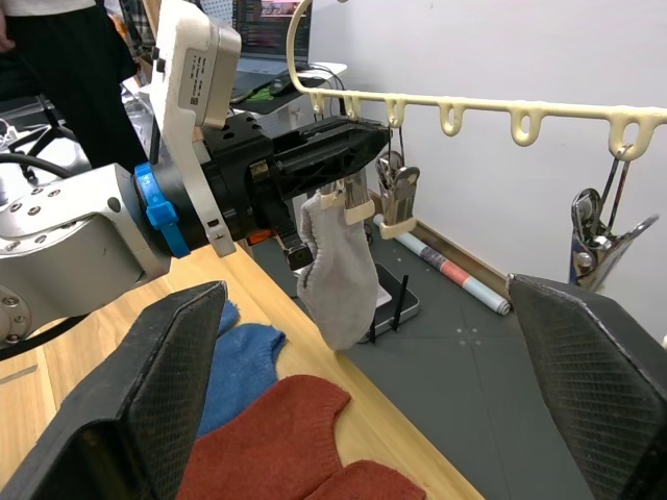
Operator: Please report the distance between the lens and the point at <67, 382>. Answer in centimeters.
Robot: roughly 37.2cm
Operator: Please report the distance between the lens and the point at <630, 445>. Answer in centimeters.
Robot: roughly 6.3cm
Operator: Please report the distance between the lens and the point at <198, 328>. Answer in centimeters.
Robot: roughly 8.4cm
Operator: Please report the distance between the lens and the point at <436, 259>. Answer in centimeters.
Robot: roughly 131.5cm
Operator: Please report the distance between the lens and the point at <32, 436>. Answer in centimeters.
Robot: roughly 33.6cm
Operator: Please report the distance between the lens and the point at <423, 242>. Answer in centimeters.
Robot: roughly 140.7cm
